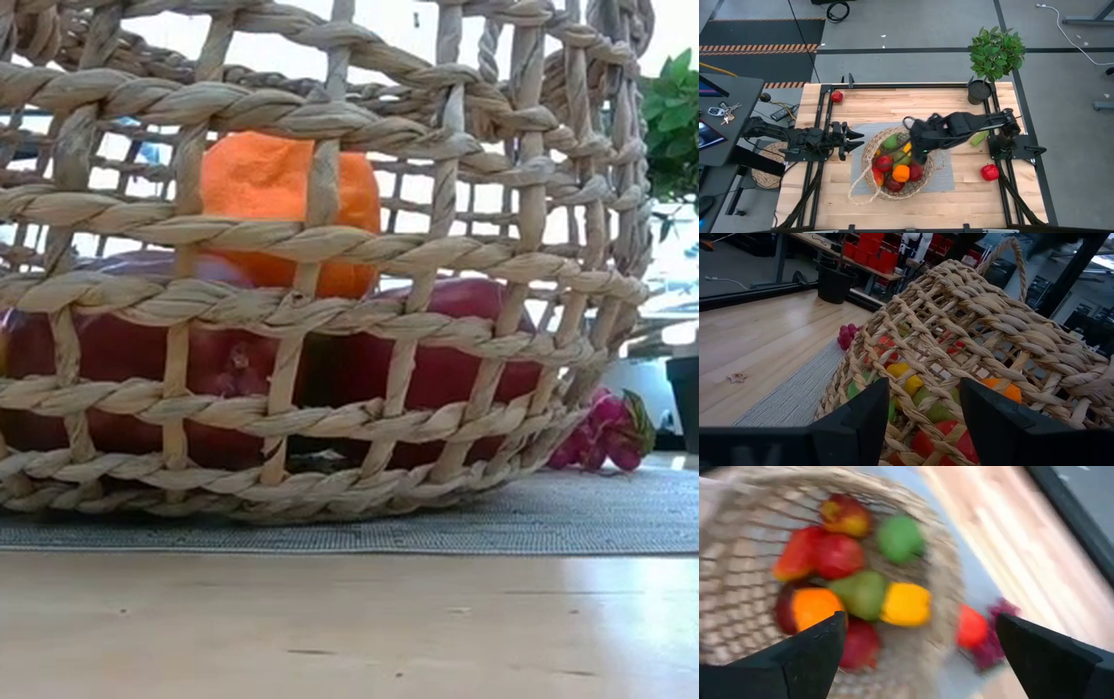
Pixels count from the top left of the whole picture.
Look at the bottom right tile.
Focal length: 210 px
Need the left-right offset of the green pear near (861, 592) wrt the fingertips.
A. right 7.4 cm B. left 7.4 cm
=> B.
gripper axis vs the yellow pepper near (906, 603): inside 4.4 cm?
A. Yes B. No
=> B.
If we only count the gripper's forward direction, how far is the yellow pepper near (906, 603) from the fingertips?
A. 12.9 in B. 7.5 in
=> B.
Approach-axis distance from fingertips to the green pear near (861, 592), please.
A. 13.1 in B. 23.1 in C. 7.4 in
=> C.
